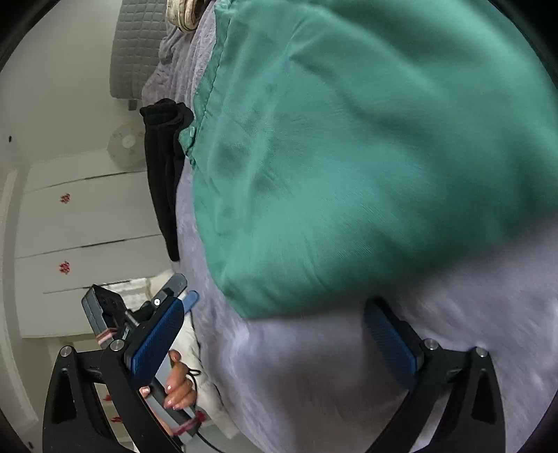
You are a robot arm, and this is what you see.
Pixel x=294, y=55 and pixel x=100, y=199: which one is nearer to the camera?
Pixel x=294, y=55

Pixel x=130, y=214 is how far from the camera (metres)?
About 1.63 m

how far is it pixel x=163, y=254 to pixel x=100, y=199
Use metres.
About 0.83 m

Where along the depth axis is pixel x=154, y=86, counting from the camera (metres)?
About 0.91 m

